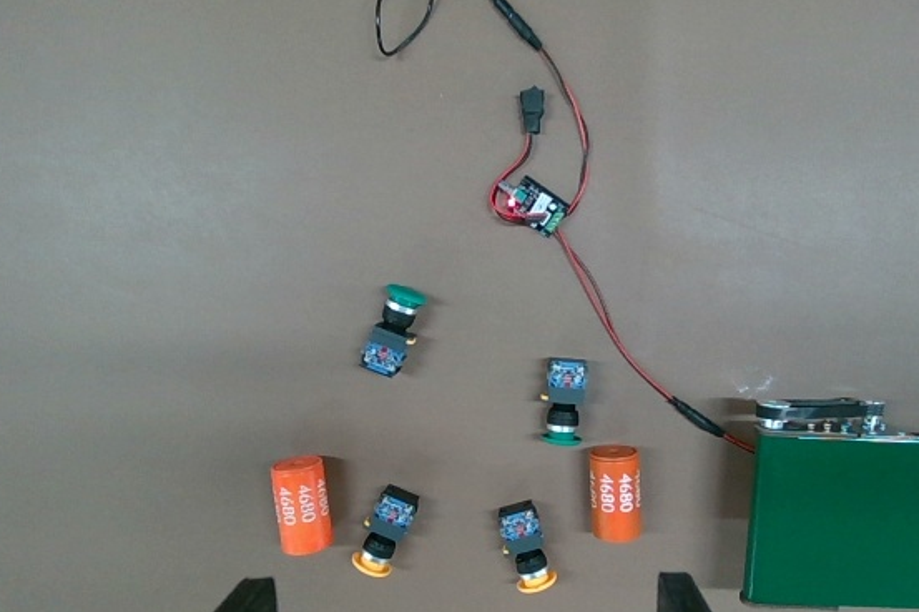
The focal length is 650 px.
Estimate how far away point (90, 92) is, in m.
0.574
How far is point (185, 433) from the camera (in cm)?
61.4
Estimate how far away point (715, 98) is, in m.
0.572
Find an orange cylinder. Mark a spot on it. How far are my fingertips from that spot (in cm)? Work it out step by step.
Where the fingertips would meet: at (471, 590), depth ≈ 16.4 cm
Orange cylinder: at (298, 479), depth ≈ 57.7 cm
Ahead = object depth - fingertip depth = 57.7 - 16.4 = 41.3 cm
Right of the fingertips ≈ -18.2 cm
Down from the fingertips ≈ 5.7 cm
Distance = √(ahead² + right² + down²) = √(41.3² + (-18.2)² + 5.7²) = 45.5 cm
